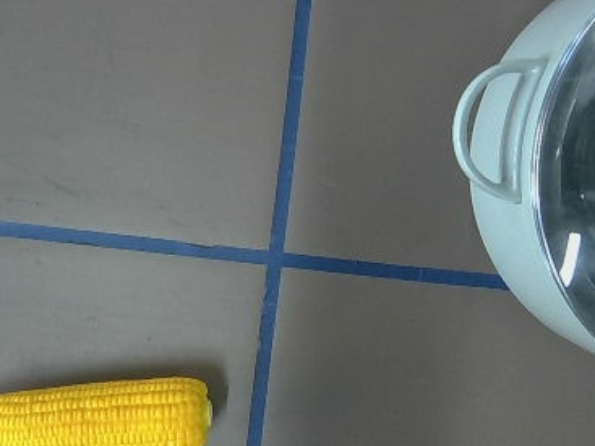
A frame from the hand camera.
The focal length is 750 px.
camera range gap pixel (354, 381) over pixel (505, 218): 10.2cm.
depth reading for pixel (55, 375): 51.4cm.
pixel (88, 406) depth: 47.4cm.
